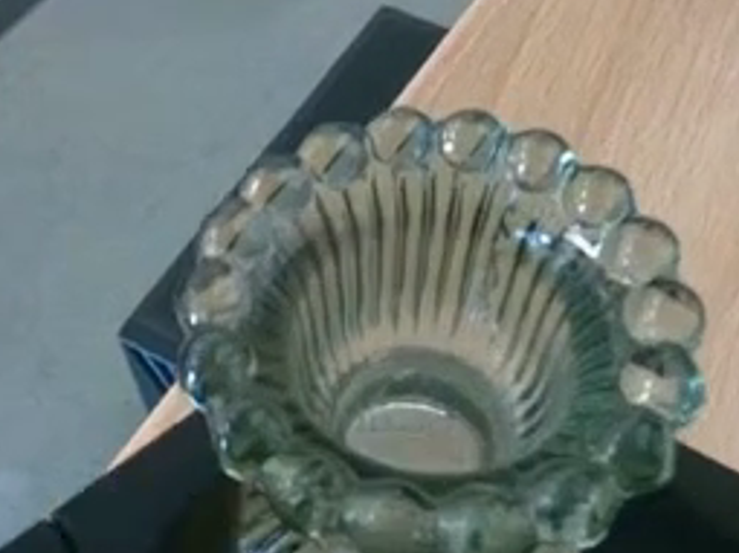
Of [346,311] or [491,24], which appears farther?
[491,24]

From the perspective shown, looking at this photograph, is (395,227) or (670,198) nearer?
(395,227)

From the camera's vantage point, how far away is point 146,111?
1514mm

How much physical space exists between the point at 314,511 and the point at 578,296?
3.1 cm

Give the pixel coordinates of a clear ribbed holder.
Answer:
[436, 432]

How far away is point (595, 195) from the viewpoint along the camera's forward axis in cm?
8.7

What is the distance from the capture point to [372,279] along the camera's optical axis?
9.4cm

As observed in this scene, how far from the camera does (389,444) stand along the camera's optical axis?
3.84 inches

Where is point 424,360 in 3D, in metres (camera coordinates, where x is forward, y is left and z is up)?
(0.098, -0.006, -0.009)

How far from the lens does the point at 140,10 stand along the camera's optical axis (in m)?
1.64

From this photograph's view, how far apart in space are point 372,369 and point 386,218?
0.02 m

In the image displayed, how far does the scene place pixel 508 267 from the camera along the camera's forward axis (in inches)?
3.60

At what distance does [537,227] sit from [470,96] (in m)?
0.11

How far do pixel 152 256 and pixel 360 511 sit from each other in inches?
52.28

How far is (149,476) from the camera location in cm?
8.3

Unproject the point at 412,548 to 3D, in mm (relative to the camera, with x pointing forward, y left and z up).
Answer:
(75, -3, -22)

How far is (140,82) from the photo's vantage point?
1.54 metres

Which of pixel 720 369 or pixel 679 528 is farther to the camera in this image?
pixel 720 369
